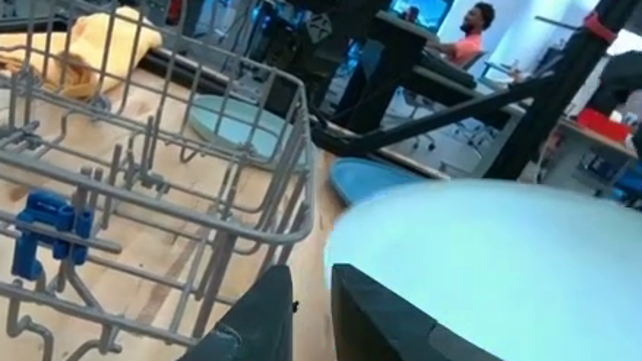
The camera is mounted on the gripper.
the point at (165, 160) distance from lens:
493 mm
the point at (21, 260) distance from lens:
174 mm
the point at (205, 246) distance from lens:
381 mm
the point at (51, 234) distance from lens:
172 mm
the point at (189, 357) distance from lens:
60 mm
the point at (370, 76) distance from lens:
1377 mm
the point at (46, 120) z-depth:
448 mm
